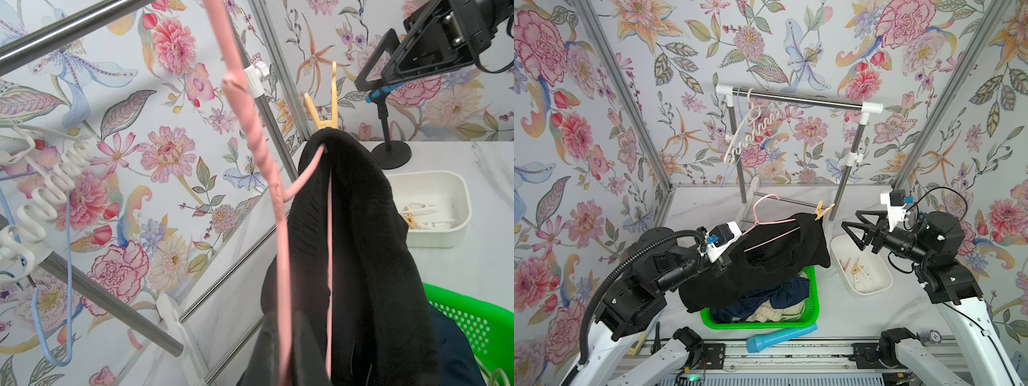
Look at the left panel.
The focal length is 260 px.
In camera coordinates, point (255, 316) has a depth of 59.1 cm.
In camera coordinates, point (10, 346) has a depth of 55.2 cm.
The distance separating point (433, 36) and point (491, 309) is roughly 32.7 cm.
Point (150, 142) lies at roughly 67.9 cm from the camera.
Depth comparison of point (433, 36) and point (59, 194): the farther is point (59, 194).
The range from the camera to point (491, 309) is 31.6 cm.
